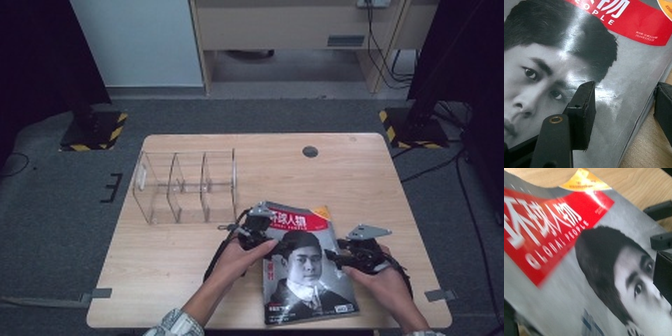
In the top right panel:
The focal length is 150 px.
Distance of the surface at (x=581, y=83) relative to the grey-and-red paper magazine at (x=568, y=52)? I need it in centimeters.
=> 3.3 centimeters.
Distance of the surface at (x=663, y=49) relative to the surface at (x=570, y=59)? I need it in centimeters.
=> 7.1 centimeters.
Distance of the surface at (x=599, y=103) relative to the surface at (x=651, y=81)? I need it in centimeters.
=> 3.7 centimeters.
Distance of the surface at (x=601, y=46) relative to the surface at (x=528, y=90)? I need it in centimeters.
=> 6.2 centimeters.
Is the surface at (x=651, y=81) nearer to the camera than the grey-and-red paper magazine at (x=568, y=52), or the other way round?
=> The surface at (x=651, y=81).
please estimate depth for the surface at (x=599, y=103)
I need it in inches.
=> 3.8 inches.
